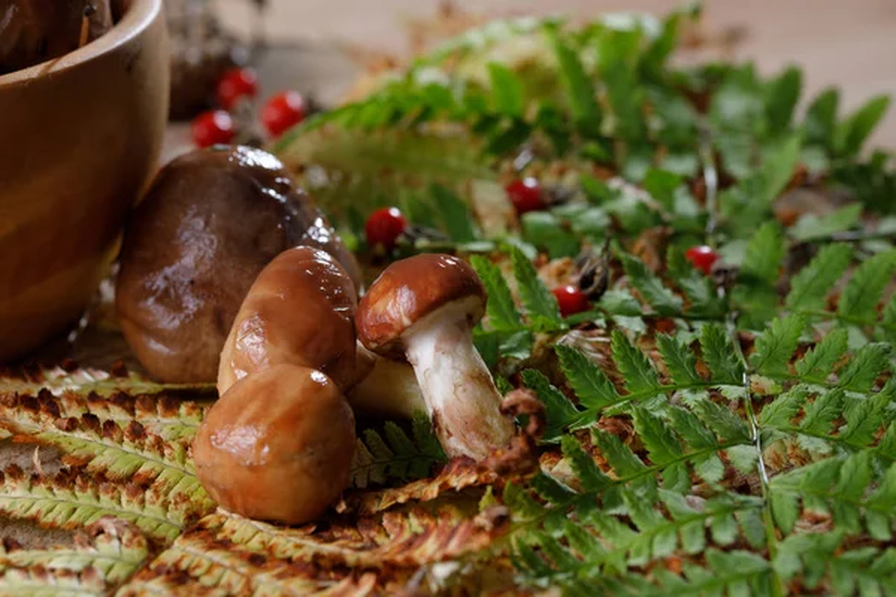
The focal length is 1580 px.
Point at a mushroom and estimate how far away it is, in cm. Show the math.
Pixel: (208, 254)
Edges: (136, 355), (277, 161)
Apparent size = sqrt((277 - 136)**2 + (355 - 161)**2) = 240 px
Actual size ~ 7.8 cm
Depth = focal length * actual size / apparent size = 1580 * 7.8 / 240 = 51.4 cm
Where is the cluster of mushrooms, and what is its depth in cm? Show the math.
Pixel: (293, 333)
Edges: (132, 217), (481, 458)
Apparent size = sqrt((481 - 132)**2 + (458 - 217)**2) = 424 px
Actual size ~ 12.4 cm
Depth = focal length * actual size / apparent size = 1580 * 12.4 / 424 = 46.2 cm
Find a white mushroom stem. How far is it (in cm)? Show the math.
Pixel: (457, 382)
Edges: (433, 312), (483, 457)
Apparent size = sqrt((483 - 433)**2 + (457 - 312)**2) = 153 px
Actual size ~ 4.5 cm
Depth = focal length * actual size / apparent size = 1580 * 4.5 / 153 = 46.5 cm
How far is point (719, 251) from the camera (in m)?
0.588
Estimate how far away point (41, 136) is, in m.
0.479
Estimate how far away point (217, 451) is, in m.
0.430
